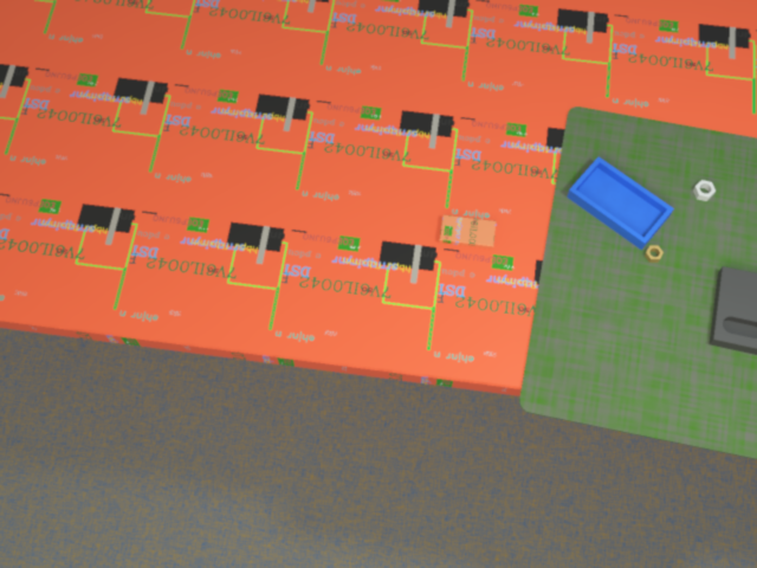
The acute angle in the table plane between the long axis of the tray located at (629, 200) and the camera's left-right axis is 40 degrees.
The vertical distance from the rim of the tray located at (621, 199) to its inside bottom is 1.3 cm.
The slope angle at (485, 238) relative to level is 2 degrees.
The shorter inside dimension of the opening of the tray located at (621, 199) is 4.5 cm.
